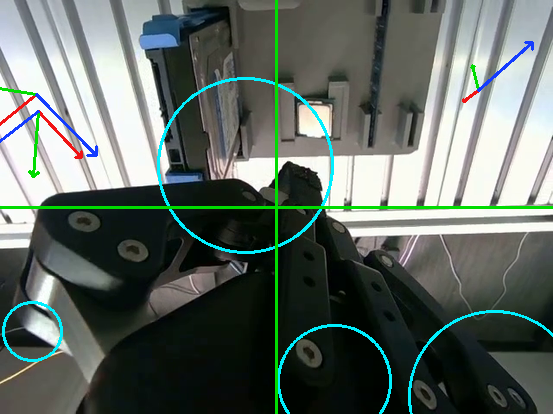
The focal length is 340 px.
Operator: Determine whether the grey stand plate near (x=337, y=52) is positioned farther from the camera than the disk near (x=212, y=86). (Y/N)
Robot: Y
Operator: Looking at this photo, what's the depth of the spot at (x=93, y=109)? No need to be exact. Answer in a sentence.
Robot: It's about 331 millimeters away.
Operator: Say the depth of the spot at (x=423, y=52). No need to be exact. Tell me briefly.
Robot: Somewhere near 287 millimeters.
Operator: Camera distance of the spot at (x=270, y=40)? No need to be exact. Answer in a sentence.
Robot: The camera is 285 millimeters from the spot at (x=270, y=40).
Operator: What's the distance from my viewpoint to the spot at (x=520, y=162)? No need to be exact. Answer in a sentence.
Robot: The camera is 346 millimeters from the spot at (x=520, y=162).
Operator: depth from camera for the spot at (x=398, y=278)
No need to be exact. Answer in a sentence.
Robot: It's about 110 millimeters away.
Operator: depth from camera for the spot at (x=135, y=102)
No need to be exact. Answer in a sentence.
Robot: It's about 326 millimeters away.
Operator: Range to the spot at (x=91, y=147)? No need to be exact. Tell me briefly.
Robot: About 353 millimeters from the camera.
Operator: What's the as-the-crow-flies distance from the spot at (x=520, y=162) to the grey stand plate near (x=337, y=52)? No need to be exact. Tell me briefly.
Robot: Best guess: 223 millimeters.
